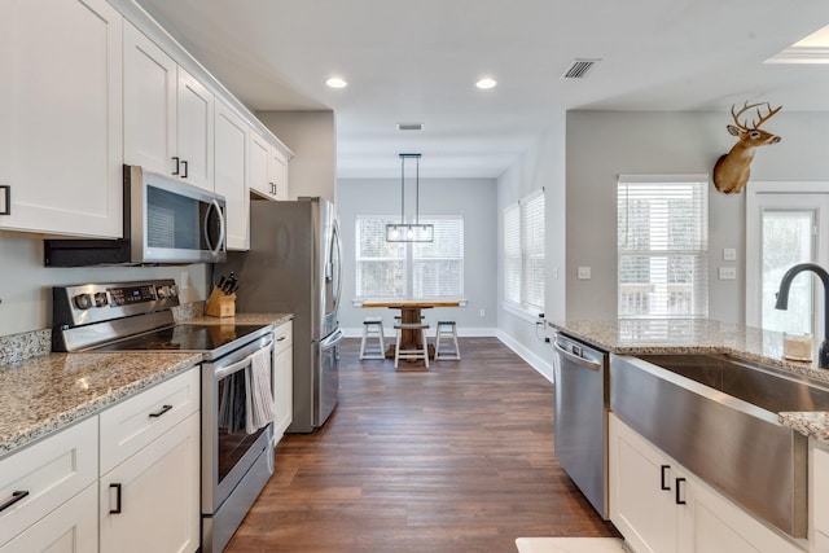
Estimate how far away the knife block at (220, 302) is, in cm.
282.8
